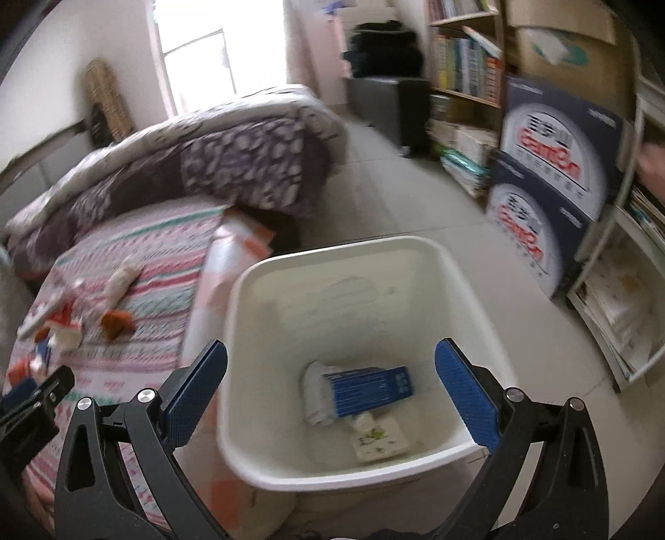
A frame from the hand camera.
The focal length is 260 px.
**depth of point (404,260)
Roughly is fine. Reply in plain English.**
From the lens, point (404,260) is about 29 cm away.

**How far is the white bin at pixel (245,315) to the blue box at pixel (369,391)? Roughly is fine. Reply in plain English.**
Measured in 3D, the distance from the white bin at pixel (245,315) to the blue box at pixel (369,391) is 22 cm.

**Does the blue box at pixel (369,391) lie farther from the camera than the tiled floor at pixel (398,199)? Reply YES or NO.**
NO.

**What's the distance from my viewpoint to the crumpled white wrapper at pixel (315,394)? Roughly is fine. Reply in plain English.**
The depth of the crumpled white wrapper at pixel (315,394) is 36 cm.

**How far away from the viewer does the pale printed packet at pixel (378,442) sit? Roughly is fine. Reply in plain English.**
In this image, the depth of the pale printed packet at pixel (378,442) is roughly 31 cm.

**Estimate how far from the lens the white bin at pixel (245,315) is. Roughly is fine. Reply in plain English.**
The z-distance from the camera to the white bin at pixel (245,315) is 25 cm.

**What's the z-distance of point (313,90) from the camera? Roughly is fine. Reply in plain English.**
Relative to the camera, point (313,90) sits at a depth of 193 cm.

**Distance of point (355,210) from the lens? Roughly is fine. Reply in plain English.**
The camera's distance to point (355,210) comes out to 82 cm.

